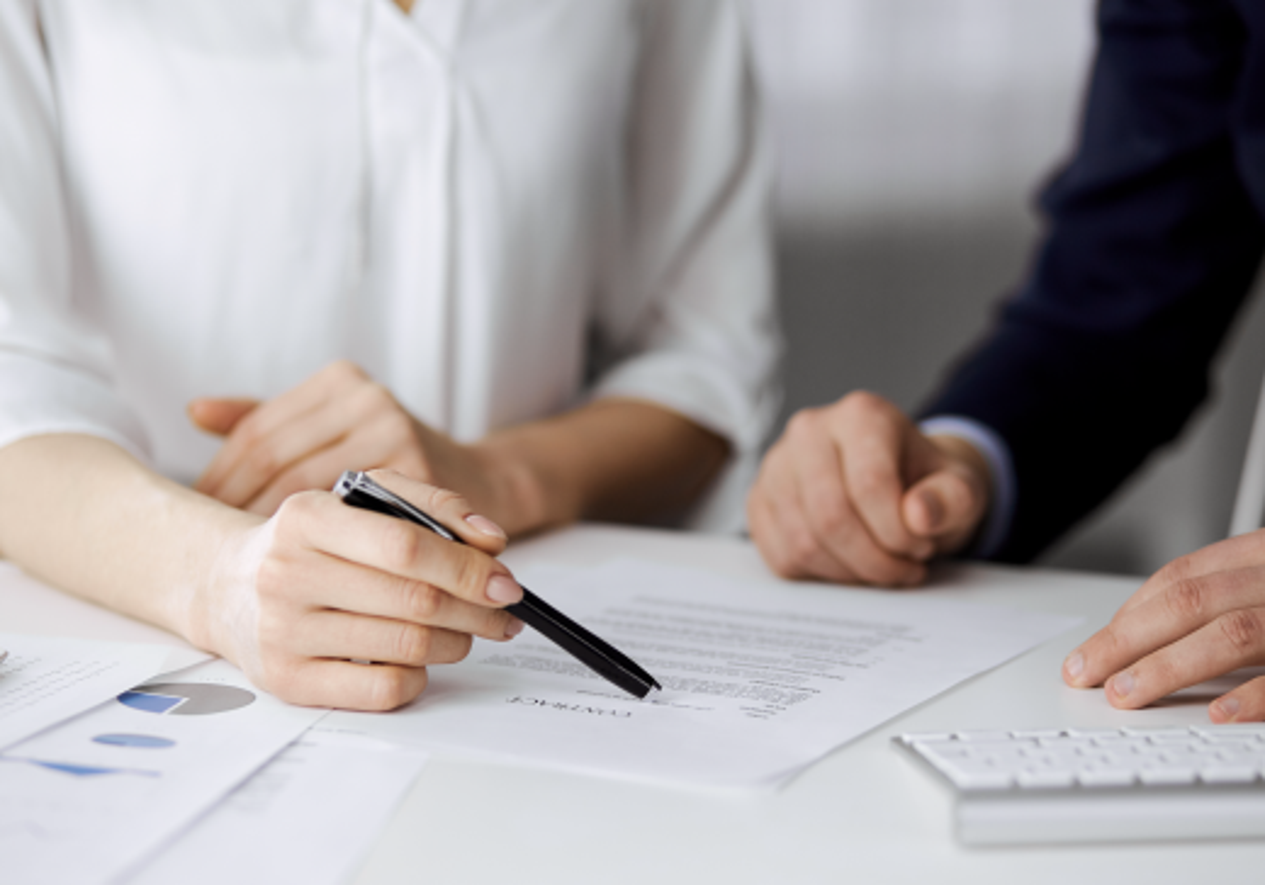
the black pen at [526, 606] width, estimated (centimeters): 0.9
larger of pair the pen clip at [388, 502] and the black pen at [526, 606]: black pen
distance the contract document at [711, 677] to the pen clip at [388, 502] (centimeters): 13.1
